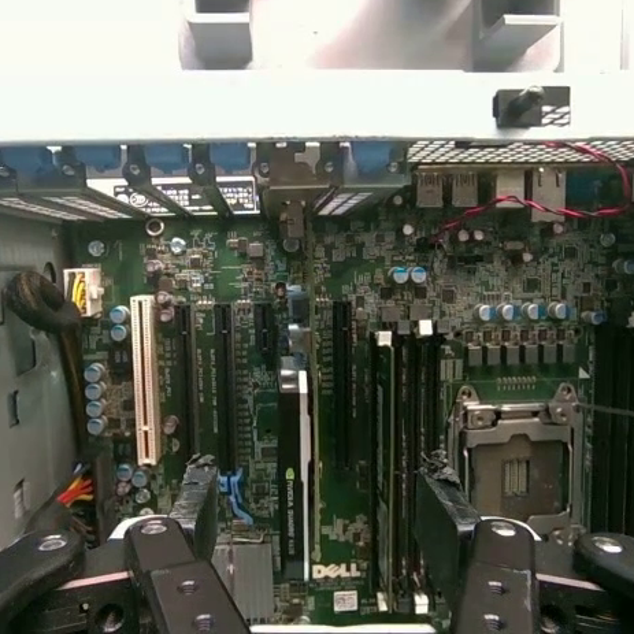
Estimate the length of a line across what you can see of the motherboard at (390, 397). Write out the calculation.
Actual span ≈ 27.1 cm
Edge pixels: (89, 424), (593, 379)
Apparent span = sqrt((593 - 89)^2 + (424 - 379)^2) = 506 px
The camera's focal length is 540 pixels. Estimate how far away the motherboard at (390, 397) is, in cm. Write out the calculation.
Distance from the camera = focal length * actual span / apparent span = 540 * 27.1 / 506 = 28.9 cm
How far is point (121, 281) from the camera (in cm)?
27.9
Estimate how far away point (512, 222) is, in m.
0.284
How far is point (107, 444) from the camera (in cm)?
28.2
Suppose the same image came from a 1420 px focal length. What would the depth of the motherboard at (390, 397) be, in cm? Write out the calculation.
Distance from the camera = focal length * actual span / apparent span = 1420 * 27.1 / 506 = 76.1 cm
